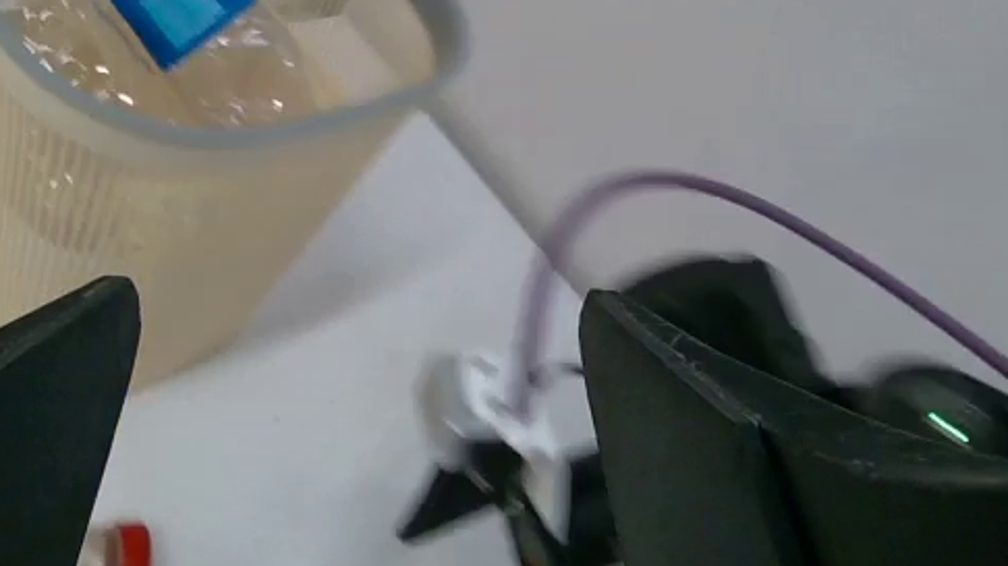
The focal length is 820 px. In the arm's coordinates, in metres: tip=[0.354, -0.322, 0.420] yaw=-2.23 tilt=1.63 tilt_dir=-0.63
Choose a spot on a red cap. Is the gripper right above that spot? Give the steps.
Red cap: at (131, 538)
Going straight down, the gripper lands: below the image
Error right in the image: about 0.023 m
Error up in the image: about 0.088 m
Image right, in the arm's axes = (cos(yaw), sin(yaw)) = (cos(-2.23), sin(-2.23)) = (-0.612, -0.790)
Image up, in the arm's axes = (-sin(yaw), cos(yaw)) = (0.790, -0.612)
Move = error right * image right + error up * image up = 0.023 * (-0.612, -0.790) + 0.088 * (0.790, -0.612) = (0.055, -0.072) m
Goal = tip + move = (0.354, -0.322) + (0.055, -0.072) = (0.409, -0.394) m
Length of the move = sqrt(0.055^2 + (-0.072)^2) = 0.091 m
Lined up (within 0.02 m)? 0.091 >= 0.02, so no
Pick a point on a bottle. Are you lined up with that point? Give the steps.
Bottle: at (229, 50)
Going straight down, the gripper lands: below the image
Error right in the image: about -0.011 m
Error up in the image: about 0.286 m
Image right, in the arm's axes = (cos(yaw), sin(yaw)) = (cos(-2.23), sin(-2.23)) = (-0.612, -0.790)
Image up, in the arm's axes = (-sin(yaw), cos(yaw)) = (0.790, -0.612)
Move = error right * image right + error up * image up = -0.011 * (-0.612, -0.790) + 0.286 * (0.790, -0.612) = (0.233, -0.166) m
Goal = tip + move = (0.354, -0.322) + (0.233, -0.166) = (0.587, -0.488) m
Length of the move = sqrt(0.233^2 + (-0.166)^2) = 0.286 m
Lined up (within 0.02 m)? 0.286 >= 0.02, so no
